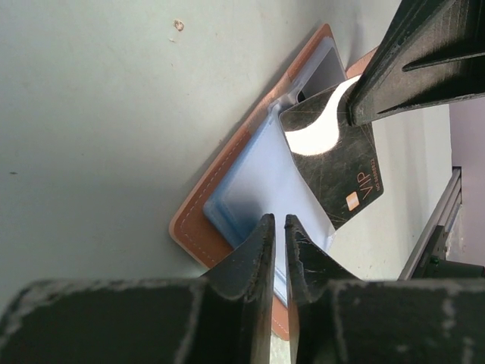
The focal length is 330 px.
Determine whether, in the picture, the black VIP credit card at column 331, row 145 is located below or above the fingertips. above
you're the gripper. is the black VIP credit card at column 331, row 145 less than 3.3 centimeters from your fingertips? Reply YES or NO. NO
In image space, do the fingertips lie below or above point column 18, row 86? below
